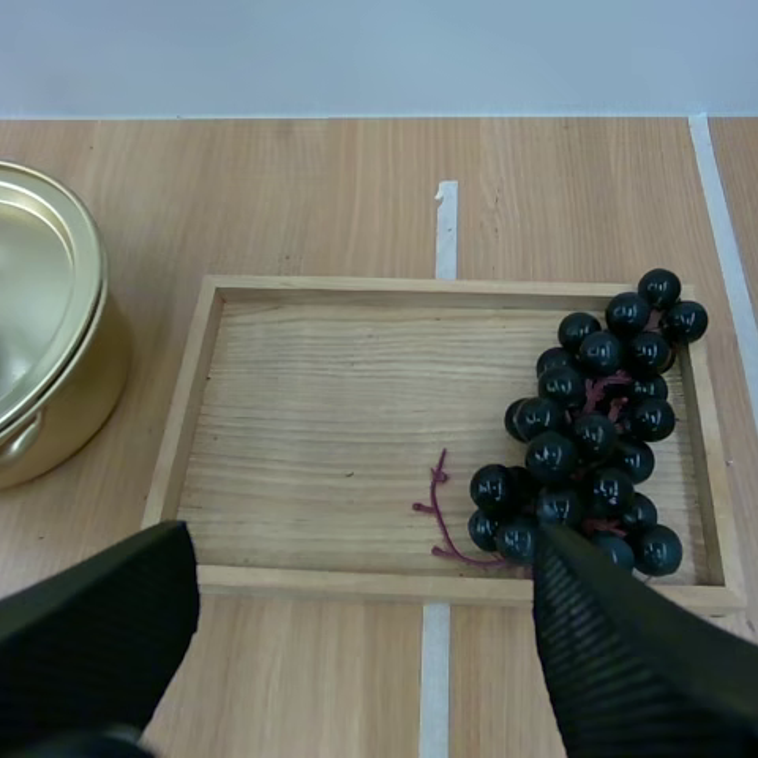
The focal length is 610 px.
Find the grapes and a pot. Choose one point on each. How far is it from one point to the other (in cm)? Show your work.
Grapes: pixel (596, 427), depth ~ 24.8 cm
Pot: pixel (3, 348), depth ~ 25.7 cm
Difference in the image plane ~ 25.0 cm
Depth difference = 25.7 - 24.8 = 0.9 cm
Distance = sqrt(difference in the image plane**2 + depth difference**2) = sqrt(25.0**2 + 0.9**2) = 25.0 cm
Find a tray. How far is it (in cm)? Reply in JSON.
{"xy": [319, 435], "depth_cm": 30.3}
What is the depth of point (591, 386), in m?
0.28
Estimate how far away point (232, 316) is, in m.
0.34
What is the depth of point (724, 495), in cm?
26.8
